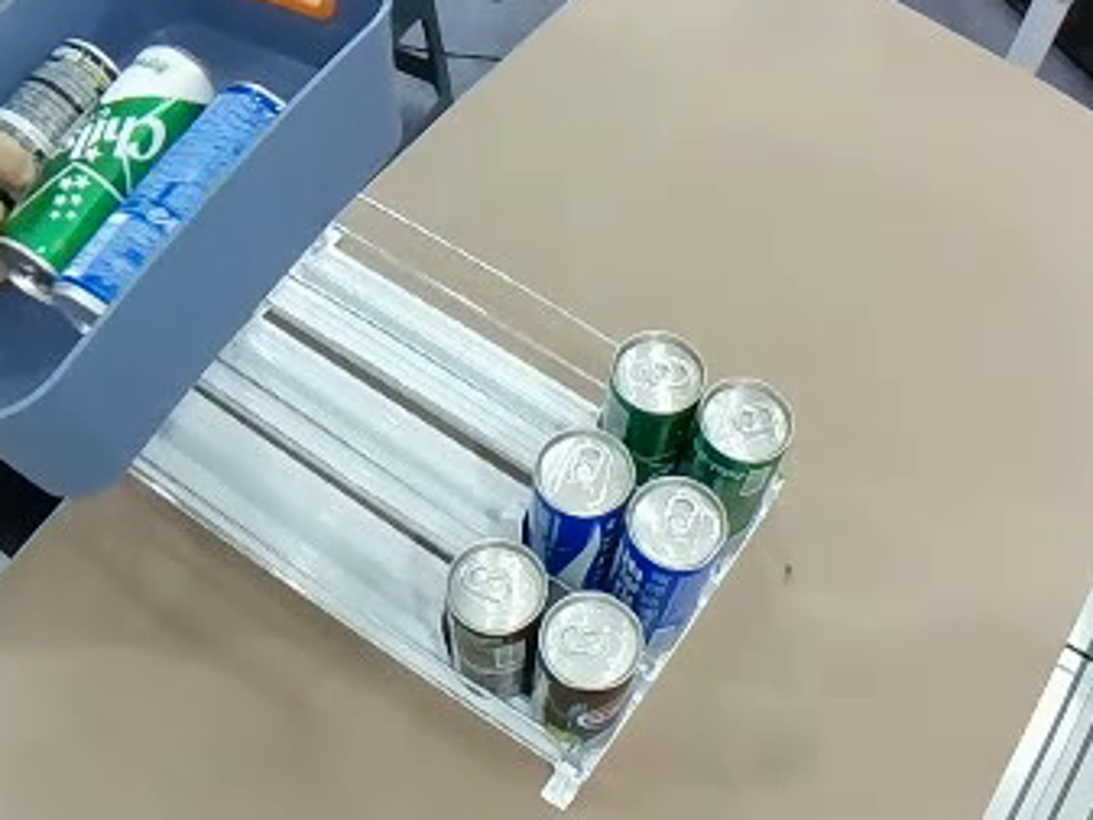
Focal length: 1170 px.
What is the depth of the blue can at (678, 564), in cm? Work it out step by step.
Physical size ≈ 4.7 cm
Edges: (624, 540), (710, 579)
Apparent size = √((710 − 624)² + (579 − 540)²) = 94 px
Depth = focal length × physical size / apparent size = 1170 × 4.7 / 94 = 58.5 cm
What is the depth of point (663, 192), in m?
0.850
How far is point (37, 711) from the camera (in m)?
0.659
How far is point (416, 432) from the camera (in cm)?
74.7
